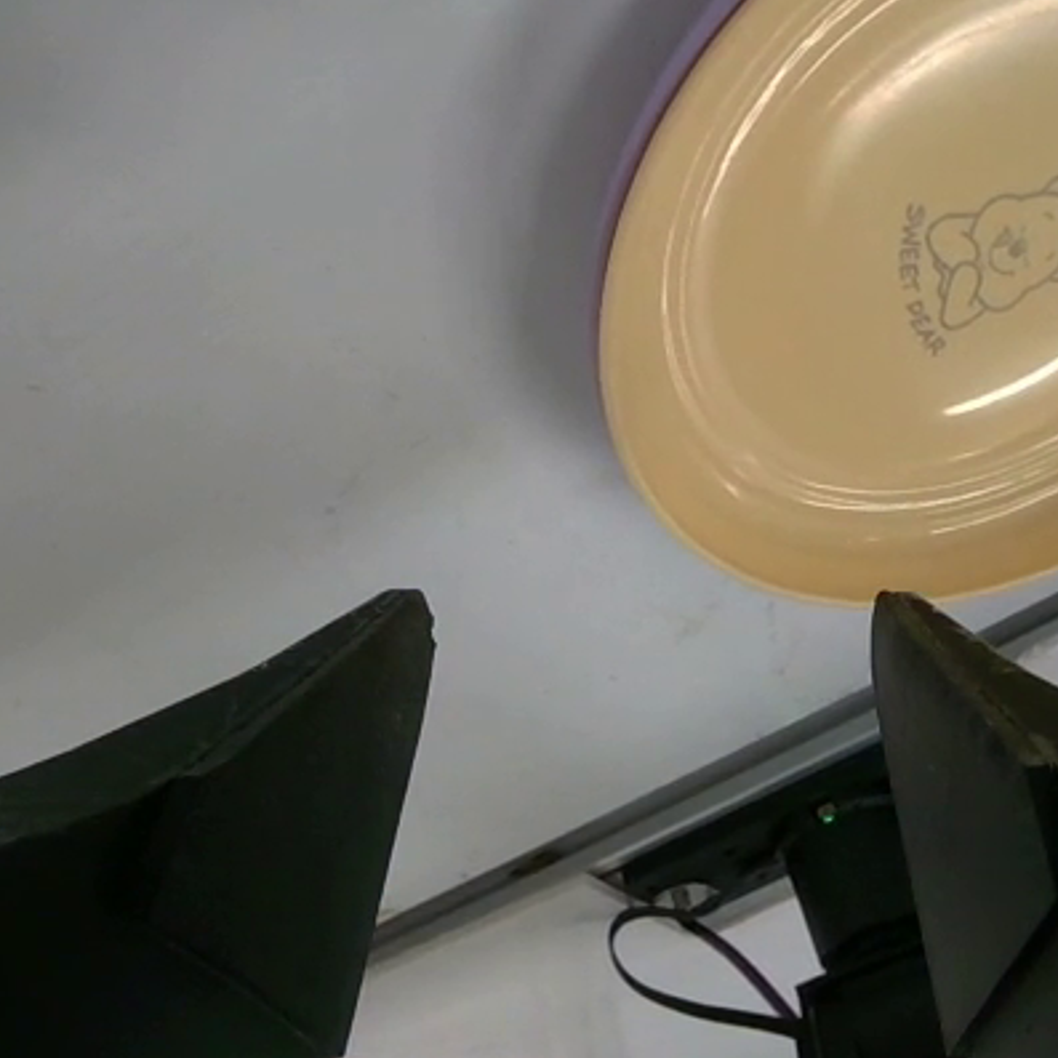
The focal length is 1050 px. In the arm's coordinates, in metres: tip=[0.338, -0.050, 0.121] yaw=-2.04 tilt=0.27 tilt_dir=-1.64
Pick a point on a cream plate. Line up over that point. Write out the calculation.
Cream plate: at (1011, 219)
Where the gripper would land: (530, 233)
Error right in the picture ≈ 0.109 m
Error up in the picture ≈ -0.007 m
Picture right, in the arm's axes = (cos(yaw), sin(yaw)) = (cos(-2.04), sin(-2.04)) = (-0.452, -0.892)
Picture up, in the arm's axes = (-sin(yaw), cos(yaw)) = (0.892, -0.452)
Move = error right * picture right + error up * picture up = 0.109 * (-0.452, -0.892) + (-0.007) * (0.892, -0.452) = (-0.056, -0.094) m
New position = tip + move = (0.338, -0.050) + (-0.056, -0.094) = (0.282, -0.144) m
Length of the move = sqrt((-0.056)^2 + (-0.094)^2) = 0.109 m
Lined up before moving (within 0.02 m)? 0.109 >= 0.02, so no
